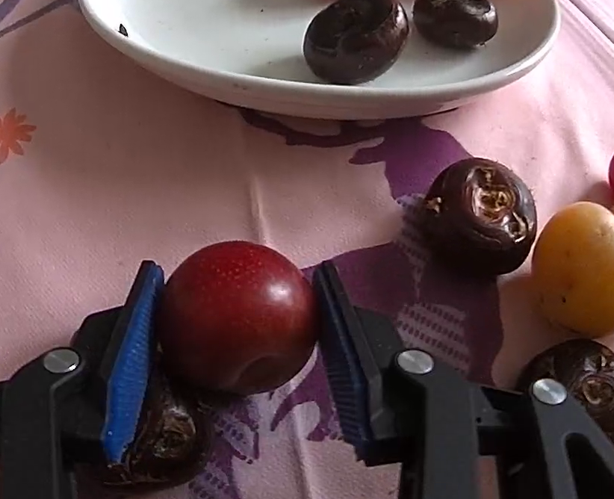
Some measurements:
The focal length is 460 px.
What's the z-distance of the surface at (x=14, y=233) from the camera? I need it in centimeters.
Looks like 14.4 cm.
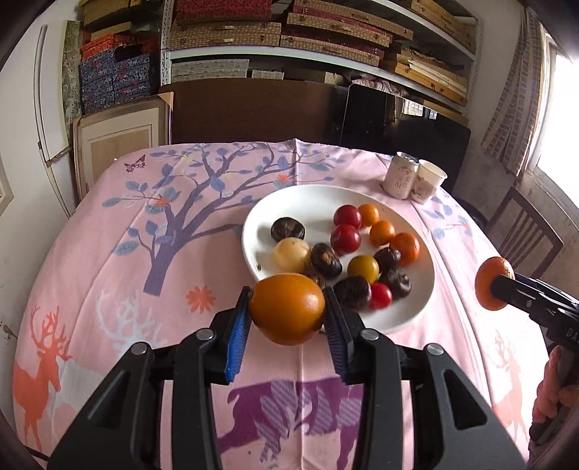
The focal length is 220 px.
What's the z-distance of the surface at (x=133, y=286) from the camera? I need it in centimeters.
Looks like 21.4 cm.
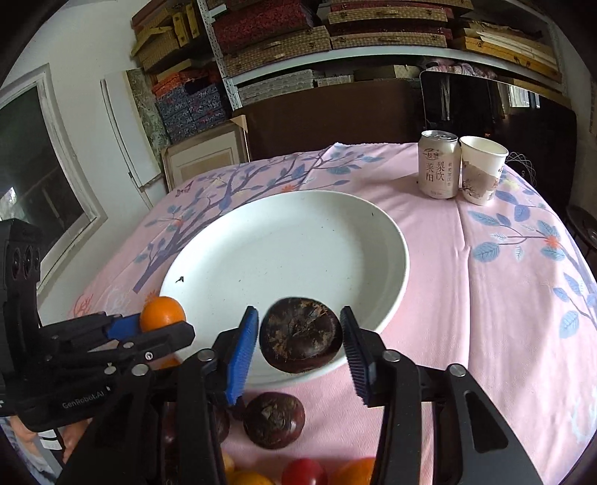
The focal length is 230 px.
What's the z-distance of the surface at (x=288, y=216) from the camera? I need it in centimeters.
Looks like 30.5 cm.
